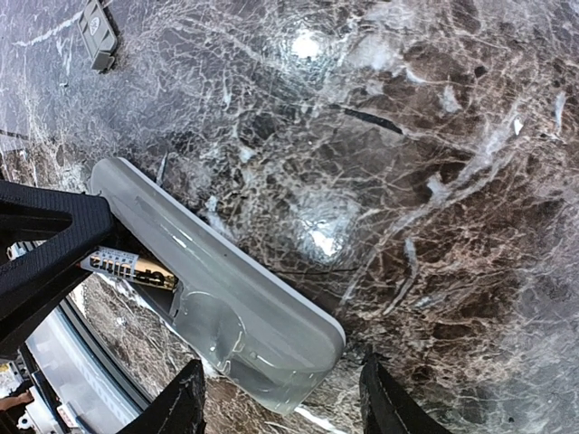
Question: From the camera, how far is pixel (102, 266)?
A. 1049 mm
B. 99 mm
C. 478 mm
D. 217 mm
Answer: B

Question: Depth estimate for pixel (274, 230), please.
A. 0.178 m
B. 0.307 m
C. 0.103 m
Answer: C

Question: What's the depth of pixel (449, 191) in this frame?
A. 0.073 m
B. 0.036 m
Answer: A

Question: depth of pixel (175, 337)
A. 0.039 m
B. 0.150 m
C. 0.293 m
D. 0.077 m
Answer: B

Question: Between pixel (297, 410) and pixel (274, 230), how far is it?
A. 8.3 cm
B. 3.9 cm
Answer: A

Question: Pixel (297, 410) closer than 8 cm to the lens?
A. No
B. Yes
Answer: A

